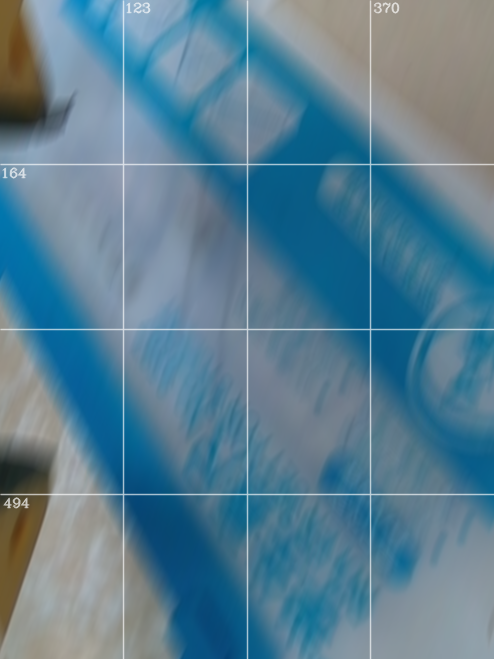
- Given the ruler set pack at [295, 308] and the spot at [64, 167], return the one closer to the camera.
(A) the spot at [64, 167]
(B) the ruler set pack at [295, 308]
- B
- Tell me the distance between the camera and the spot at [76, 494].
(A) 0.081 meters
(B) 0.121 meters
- B
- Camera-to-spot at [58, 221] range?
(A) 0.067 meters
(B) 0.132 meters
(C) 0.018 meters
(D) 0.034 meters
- B
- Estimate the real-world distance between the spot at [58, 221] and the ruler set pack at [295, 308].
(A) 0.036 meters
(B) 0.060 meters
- B
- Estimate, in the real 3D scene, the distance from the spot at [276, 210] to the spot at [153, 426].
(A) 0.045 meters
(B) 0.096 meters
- A
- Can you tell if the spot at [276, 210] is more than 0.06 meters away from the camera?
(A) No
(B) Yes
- B
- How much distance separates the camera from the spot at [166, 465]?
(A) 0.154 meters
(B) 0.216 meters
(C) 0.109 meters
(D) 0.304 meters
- C
